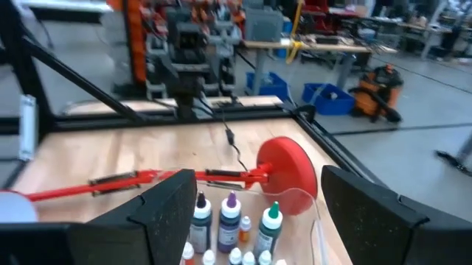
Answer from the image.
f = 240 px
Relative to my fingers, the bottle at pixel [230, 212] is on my left.
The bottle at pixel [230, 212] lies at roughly 35cm from the camera.
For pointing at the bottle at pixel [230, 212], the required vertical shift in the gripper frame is down.
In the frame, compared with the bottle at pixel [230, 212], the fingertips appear higher.
